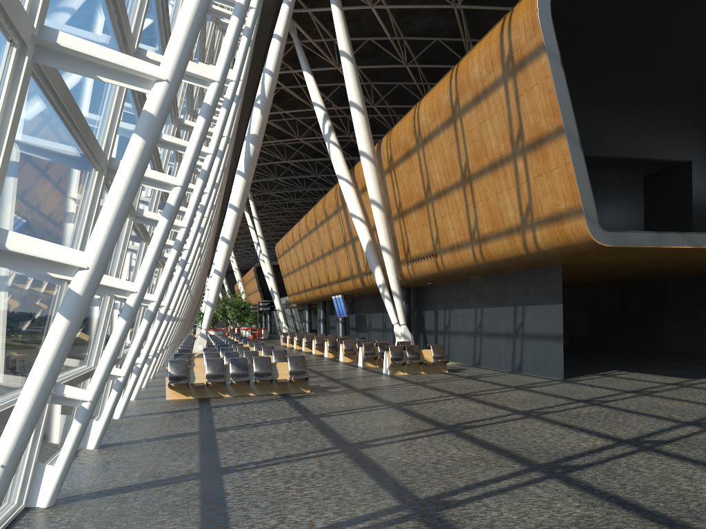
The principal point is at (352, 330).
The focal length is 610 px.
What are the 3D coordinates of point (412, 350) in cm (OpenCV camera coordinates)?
(181, 62, 1849)

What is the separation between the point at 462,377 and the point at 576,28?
9025 mm

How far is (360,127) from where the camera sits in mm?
20934

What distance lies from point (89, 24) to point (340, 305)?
29733 millimetres

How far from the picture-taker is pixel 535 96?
12346 millimetres

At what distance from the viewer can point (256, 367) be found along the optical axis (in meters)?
14.1

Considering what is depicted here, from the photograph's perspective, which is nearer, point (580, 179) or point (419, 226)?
point (580, 179)

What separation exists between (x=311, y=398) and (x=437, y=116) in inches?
343

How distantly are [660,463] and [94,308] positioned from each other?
22.6ft

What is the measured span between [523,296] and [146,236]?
37.3 feet

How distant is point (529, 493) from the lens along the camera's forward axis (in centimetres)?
584

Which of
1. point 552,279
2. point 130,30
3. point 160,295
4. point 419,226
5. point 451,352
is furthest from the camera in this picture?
point 451,352

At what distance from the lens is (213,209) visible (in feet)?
54.4

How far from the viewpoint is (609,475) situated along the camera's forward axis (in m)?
6.42

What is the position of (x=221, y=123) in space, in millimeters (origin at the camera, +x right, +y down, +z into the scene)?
(-1880, -2963, 8702)

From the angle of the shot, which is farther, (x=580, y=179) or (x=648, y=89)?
(x=648, y=89)

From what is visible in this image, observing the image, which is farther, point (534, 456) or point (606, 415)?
point (606, 415)

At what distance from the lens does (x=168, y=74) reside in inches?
133

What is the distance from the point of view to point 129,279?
1012 cm

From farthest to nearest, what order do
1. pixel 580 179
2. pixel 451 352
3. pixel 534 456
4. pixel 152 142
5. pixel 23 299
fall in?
1. pixel 451 352
2. pixel 580 179
3. pixel 534 456
4. pixel 23 299
5. pixel 152 142

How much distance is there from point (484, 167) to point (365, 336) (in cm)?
2042

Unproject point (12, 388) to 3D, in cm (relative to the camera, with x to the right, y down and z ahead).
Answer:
(-262, 45, 467)

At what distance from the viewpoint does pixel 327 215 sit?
31.0m
